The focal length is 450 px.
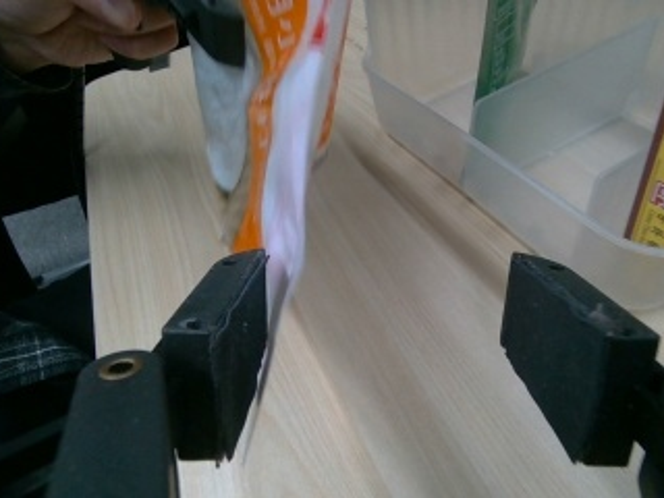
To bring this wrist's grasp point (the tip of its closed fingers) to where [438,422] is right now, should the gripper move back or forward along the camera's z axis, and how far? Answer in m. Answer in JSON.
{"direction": "forward", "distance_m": 0.070}

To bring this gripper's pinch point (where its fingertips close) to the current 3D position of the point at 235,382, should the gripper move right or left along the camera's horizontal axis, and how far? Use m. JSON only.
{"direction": "left", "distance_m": 0.028}

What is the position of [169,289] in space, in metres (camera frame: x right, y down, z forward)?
(-0.093, 0.023, 0.261)

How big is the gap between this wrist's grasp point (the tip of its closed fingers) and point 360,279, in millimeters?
127

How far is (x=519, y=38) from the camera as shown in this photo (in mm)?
224

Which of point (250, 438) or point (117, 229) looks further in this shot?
point (117, 229)

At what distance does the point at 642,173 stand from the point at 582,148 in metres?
0.11

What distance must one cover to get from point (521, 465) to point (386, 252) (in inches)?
4.75

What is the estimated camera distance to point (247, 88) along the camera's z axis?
0.568 feet

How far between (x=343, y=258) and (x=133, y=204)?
16.9 cm

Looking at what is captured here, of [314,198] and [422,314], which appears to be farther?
[314,198]

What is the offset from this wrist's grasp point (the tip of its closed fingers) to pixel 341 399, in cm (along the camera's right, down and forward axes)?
(-0.7, 5.9, 8.4)

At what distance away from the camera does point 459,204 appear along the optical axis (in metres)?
0.26

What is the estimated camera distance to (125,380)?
0.207 feet

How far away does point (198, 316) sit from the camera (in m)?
0.07

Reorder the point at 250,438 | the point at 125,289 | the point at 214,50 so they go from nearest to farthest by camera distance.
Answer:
1. the point at 214,50
2. the point at 250,438
3. the point at 125,289

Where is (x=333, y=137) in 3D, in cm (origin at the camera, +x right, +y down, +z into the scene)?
(0.1, -8.1, 33.0)

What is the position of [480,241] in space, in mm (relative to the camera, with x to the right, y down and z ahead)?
(79, -4, 240)

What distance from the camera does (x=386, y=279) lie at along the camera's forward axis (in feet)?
0.77

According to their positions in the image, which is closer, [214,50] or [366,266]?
[214,50]

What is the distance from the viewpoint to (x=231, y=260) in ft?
0.31

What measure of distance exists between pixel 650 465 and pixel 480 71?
18.8 cm

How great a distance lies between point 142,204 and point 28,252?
1.24 meters

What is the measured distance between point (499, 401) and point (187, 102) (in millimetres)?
362

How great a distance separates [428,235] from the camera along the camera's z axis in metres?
0.25

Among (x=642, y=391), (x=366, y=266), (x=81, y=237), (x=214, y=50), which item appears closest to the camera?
(x=642, y=391)

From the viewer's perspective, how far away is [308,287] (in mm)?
242
